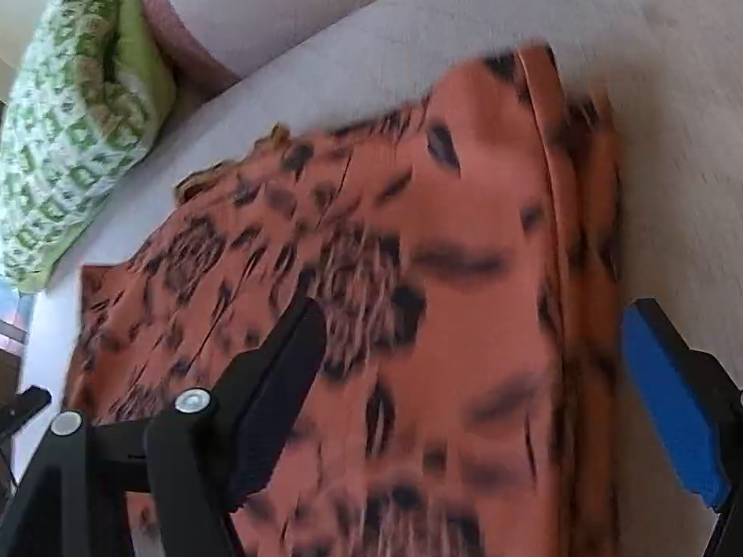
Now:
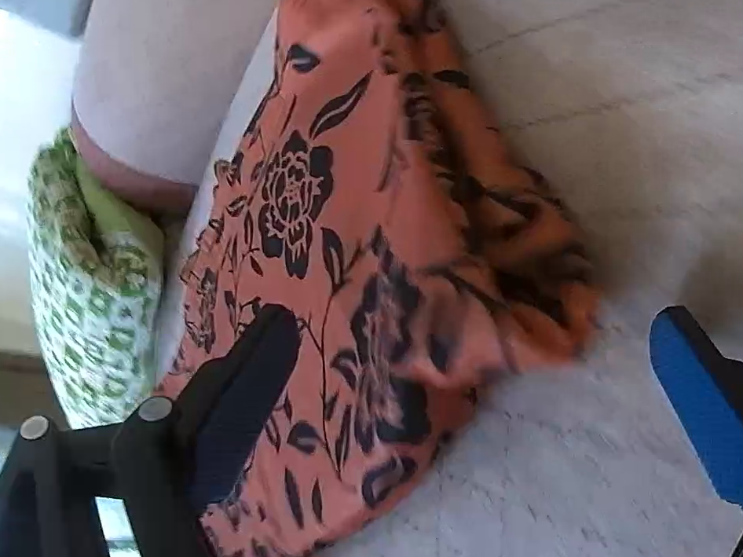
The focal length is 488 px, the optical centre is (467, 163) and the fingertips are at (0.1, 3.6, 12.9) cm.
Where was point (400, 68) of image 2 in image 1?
[562, 334]
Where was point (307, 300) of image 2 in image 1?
[329, 413]
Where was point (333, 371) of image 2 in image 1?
[327, 500]
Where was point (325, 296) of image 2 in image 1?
[353, 440]
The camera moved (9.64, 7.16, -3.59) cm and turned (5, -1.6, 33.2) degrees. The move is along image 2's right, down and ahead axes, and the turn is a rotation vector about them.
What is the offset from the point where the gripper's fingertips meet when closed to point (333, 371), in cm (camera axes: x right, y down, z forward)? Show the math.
Match in image 1: (327, 500)
Lens distortion: too large to triangulate
Depth by eye ≈ 18.3 cm
Right of the camera ≈ -5.5 cm
Down from the camera ≈ 8.6 cm
Offset = (right, down, depth) − fingertips = (-5.5, 8.6, 18.3) − (0.1, 3.6, 12.9) = (-5.6, 5.0, 5.4) cm
Between the fingers? no
